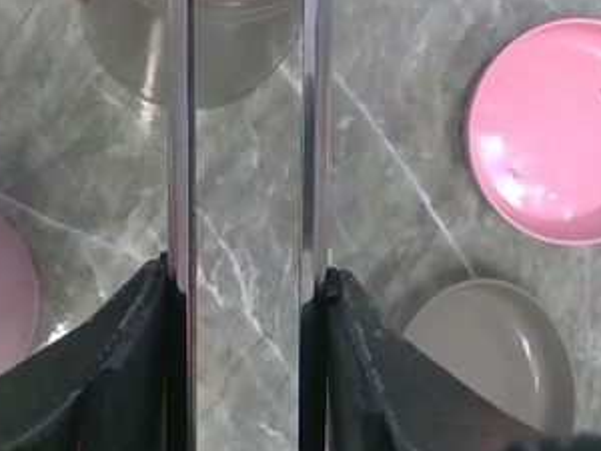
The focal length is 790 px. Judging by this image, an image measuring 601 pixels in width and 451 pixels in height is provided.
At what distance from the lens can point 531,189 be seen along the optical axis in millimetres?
409

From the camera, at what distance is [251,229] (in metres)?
0.383

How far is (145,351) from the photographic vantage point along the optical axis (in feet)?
0.363

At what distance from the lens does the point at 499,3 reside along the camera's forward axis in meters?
0.418

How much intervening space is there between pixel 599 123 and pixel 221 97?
0.658 feet

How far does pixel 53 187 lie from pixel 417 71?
192 mm

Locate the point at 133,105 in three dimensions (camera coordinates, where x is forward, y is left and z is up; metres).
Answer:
(0.375, 0.081, 0.058)

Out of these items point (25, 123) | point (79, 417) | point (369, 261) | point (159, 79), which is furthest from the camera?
point (369, 261)

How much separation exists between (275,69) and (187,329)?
0.263 metres

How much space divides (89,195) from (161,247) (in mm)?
42

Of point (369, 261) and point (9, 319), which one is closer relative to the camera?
point (9, 319)

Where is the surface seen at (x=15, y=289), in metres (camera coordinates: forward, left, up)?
(0.293, 0.107, -0.024)

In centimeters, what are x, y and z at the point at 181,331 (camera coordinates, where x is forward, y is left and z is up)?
(13.7, 2.1, -1.8)

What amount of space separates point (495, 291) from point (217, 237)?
0.460ft

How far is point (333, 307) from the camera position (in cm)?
12.6

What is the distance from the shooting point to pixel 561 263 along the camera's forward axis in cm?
41.7

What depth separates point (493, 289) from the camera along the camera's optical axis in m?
0.393

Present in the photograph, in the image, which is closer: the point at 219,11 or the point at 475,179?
the point at 219,11

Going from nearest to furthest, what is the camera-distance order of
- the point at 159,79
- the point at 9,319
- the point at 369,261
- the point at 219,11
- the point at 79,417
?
the point at 79,417
the point at 219,11
the point at 9,319
the point at 159,79
the point at 369,261

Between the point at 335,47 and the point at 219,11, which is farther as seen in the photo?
the point at 335,47

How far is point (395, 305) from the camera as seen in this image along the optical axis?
39.6 cm

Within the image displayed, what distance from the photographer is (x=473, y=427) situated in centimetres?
7.7

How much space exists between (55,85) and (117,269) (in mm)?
92
